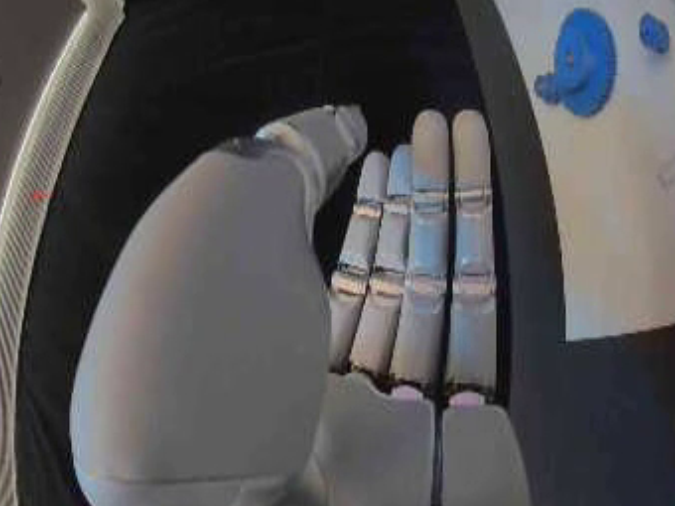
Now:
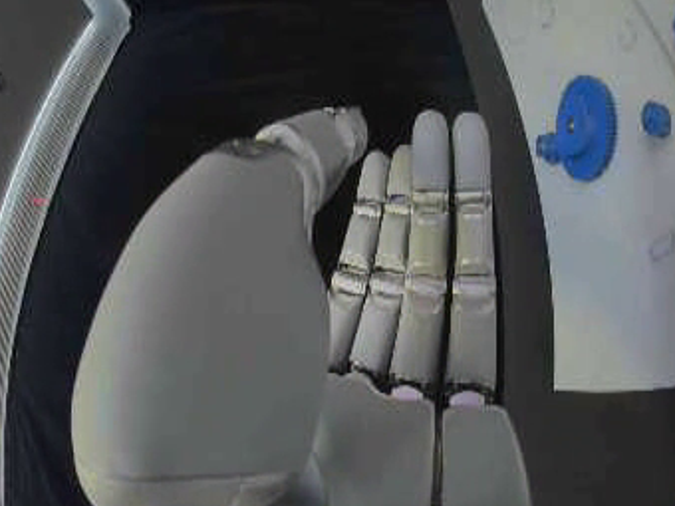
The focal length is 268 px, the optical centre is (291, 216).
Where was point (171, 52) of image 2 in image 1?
[166, 38]
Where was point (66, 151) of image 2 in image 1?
[65, 145]
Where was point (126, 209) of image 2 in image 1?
[126, 196]
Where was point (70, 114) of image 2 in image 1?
[67, 108]
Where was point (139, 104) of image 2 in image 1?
[136, 91]
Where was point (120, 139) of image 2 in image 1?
[118, 128]
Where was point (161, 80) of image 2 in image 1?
[157, 66]
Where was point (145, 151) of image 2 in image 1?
[144, 138]
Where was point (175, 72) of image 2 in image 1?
[171, 57]
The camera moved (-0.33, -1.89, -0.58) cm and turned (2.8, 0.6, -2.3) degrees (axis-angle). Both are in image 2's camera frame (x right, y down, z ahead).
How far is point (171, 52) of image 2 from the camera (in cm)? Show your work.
Match in image 1: (166, 38)
Lens distortion: too large to triangulate
Depth by eye ≈ 112.8 cm
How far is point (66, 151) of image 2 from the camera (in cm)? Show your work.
Match in image 1: (65, 145)
Lens distortion: too large to triangulate
Depth by eye ≈ 113.7 cm
